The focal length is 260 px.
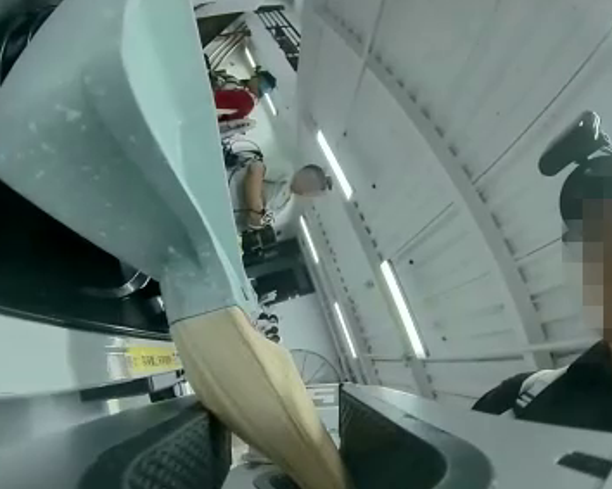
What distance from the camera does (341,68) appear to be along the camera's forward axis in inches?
113.48

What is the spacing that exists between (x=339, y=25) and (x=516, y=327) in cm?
360.8

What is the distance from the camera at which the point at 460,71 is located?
1.670m

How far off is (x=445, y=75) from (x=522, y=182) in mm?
1040

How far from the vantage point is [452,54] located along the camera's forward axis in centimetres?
166.3

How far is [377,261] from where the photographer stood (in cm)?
350.0

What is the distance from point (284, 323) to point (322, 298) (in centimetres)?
74.4

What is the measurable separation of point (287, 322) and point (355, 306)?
115.2 centimetres

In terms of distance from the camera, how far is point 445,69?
5.860ft

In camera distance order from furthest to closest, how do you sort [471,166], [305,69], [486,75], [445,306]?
[305,69] → [445,306] → [471,166] → [486,75]

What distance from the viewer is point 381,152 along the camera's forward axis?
2.888m

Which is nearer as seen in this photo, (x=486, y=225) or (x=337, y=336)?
(x=486, y=225)

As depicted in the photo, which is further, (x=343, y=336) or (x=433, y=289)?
(x=343, y=336)

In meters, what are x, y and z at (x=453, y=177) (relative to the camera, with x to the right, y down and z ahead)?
(1.203, -0.554, 1.969)

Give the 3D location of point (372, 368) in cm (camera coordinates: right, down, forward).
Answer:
(111.2, 202.6, 396.2)

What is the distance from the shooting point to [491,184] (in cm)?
180.0

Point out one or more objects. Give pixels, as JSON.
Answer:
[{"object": "pan", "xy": [106, 75]}, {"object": "handle", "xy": [249, 384]}]

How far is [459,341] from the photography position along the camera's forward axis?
2443mm
